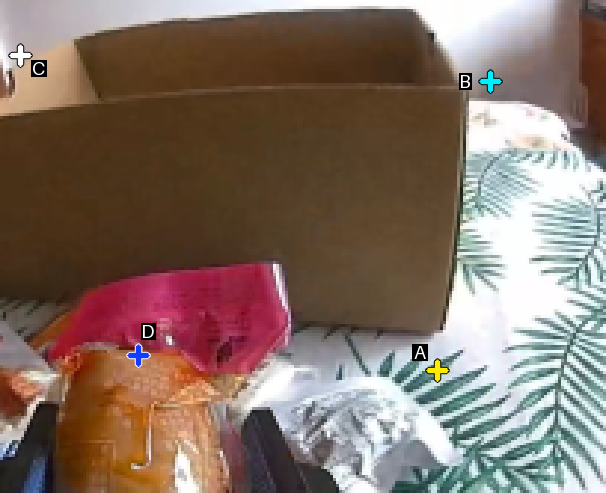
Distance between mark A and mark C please Roughly 2323 mm.
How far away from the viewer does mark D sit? About 104 mm.
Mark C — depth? Looks like 1958 mm.
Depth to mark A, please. Roughly 236 mm.
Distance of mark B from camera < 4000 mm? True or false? True.
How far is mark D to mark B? Estimated: 2191 mm.
